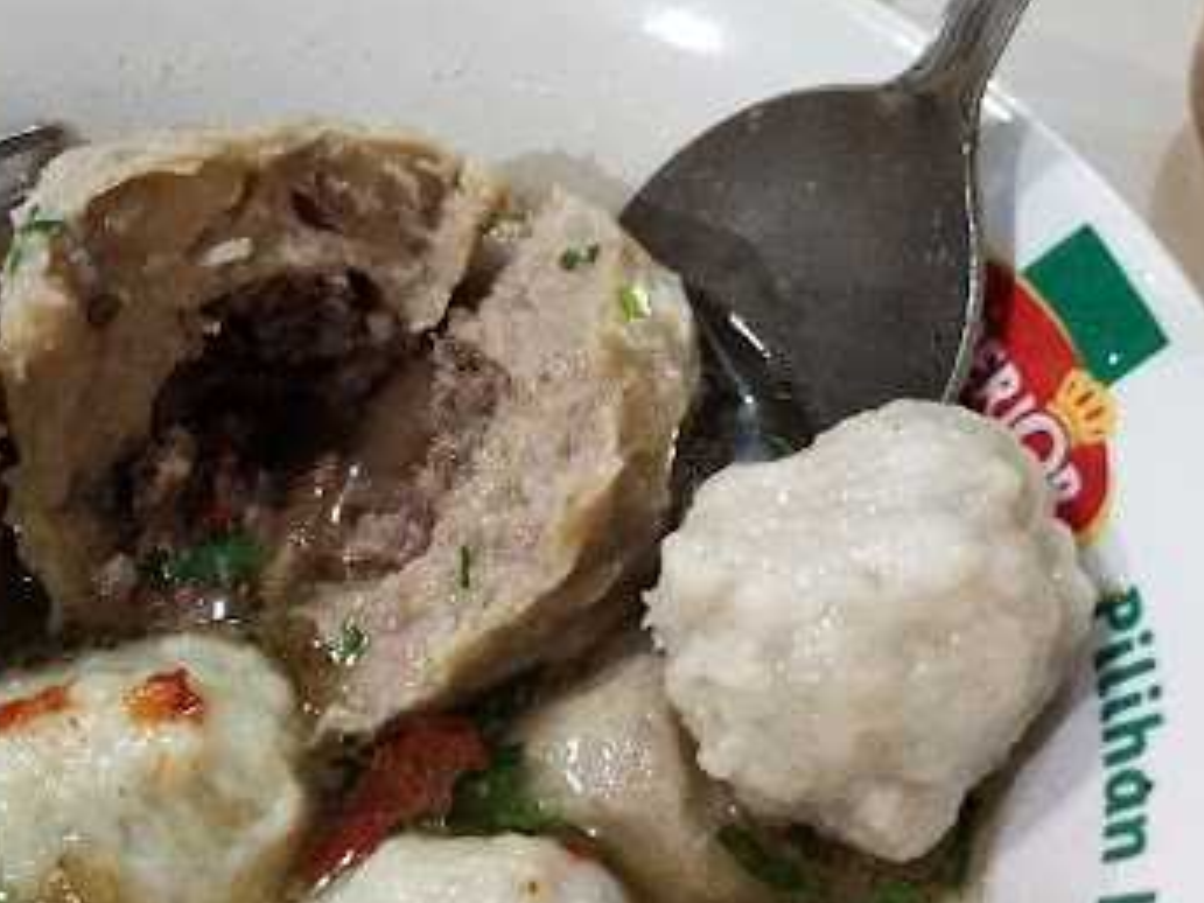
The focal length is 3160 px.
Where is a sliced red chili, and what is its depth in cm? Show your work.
Position in the image: (397, 789)
Edge pixels: (306, 873), (477, 726)
Span in pixels = √((477 − 306)² + (873 − 726)²) = 225 px
Actual span ≈ 2.1 cm
Distance from the camera = focal length × actual span ÷ span in pixels = 3160 × 2.1 ÷ 225 = 29.5 cm
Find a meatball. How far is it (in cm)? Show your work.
Position in the image: (337, 407)
Edge pixels: (1, 316), (666, 491)
Span in pixels = √((666 − 1)² + (491 − 316)²) = 688 px
Actual span ≈ 6.4 cm
Distance from the camera = focal length × actual span ÷ span in pixels = 3160 × 6.4 ÷ 688 = 29.4 cm
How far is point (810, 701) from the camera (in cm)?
25.8
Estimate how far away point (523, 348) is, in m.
0.293
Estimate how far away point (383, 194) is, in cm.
29.1
